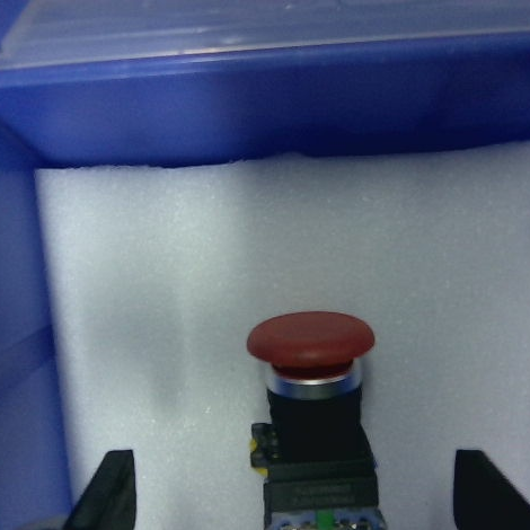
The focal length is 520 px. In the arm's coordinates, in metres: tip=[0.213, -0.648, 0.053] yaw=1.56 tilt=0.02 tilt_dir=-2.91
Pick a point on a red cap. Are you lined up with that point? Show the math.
Red cap: at (307, 344)
Going straight down, the gripper lands at: (299, 460)
Offset right in the image ≈ 0.002 m
Offset up in the image ≈ 0.039 m
Image right, in the arm's axes = (cos(yaw), sin(yaw)) = (cos(1.56), sin(1.56)) = (0.011, 1.000)
Image up, in the arm's axes = (-sin(yaw), cos(yaw)) = (-1.000, 0.011)
Move = offset right × image right + offset up × image up = 0.002 × (0.011, 1.000) + 0.039 × (-1.000, 0.011) = (-0.039, 0.002) m
Target = tip + move = (0.213, -0.648) + (-0.039, 0.002) = (0.174, -0.646) m
Distance to move = √((-0.039)² + 0.002²) = 0.039 m
Lined up (within 0.02 m)? 0.039 ≥ 0.02, so no
